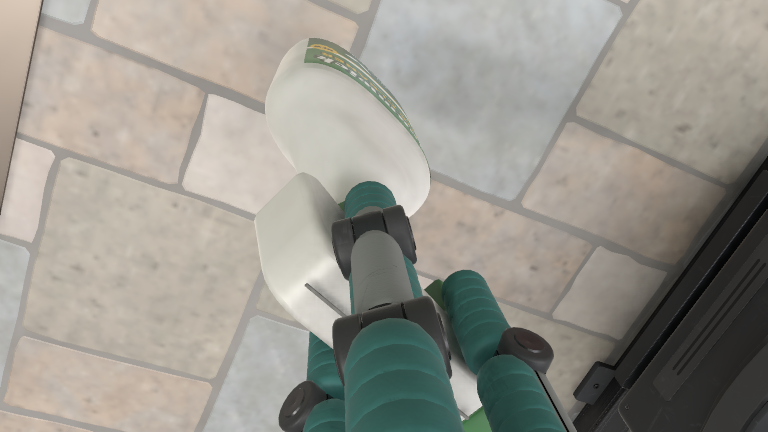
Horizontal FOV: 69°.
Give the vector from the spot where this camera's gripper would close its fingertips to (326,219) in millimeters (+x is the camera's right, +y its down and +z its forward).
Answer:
(-19, -23, -16)

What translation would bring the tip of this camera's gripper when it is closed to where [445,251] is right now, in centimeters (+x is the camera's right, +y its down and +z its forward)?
(6.6, 1.5, 45.6)

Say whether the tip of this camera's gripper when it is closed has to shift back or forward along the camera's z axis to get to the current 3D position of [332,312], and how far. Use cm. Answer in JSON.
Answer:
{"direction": "back", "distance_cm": 2.0}

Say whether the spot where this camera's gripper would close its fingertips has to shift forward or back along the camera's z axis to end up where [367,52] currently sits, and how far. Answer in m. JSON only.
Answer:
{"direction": "forward", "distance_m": 0.356}

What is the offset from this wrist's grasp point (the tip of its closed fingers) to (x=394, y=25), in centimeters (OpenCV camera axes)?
(0.7, -20.1, 34.8)

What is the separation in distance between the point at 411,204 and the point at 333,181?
0.189ft

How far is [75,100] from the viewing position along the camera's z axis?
522 mm

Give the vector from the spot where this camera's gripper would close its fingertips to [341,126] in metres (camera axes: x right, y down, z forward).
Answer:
(-0.022, -0.064, 0.078)

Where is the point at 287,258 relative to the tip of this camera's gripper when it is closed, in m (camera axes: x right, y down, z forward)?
(-0.029, -0.013, -0.020)

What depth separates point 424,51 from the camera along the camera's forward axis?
1.755 feet

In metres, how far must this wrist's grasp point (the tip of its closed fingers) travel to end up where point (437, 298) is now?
0.05

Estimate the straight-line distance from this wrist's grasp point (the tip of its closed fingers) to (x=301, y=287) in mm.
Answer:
34

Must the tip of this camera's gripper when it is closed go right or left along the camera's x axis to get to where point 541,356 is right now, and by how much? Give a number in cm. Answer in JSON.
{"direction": "right", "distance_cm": 3.9}

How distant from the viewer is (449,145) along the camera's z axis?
22.73 inches

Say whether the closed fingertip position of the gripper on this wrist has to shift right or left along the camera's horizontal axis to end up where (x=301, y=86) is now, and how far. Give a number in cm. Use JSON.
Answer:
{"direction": "left", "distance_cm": 4.3}

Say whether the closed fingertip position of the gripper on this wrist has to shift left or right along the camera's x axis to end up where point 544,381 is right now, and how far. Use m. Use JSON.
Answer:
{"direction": "right", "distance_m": 0.038}

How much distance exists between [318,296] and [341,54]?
22.6 centimetres

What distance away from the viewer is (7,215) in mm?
562

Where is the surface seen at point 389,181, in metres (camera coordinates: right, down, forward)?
(0.002, -0.015, 0.240)

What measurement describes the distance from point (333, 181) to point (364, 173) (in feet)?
0.04
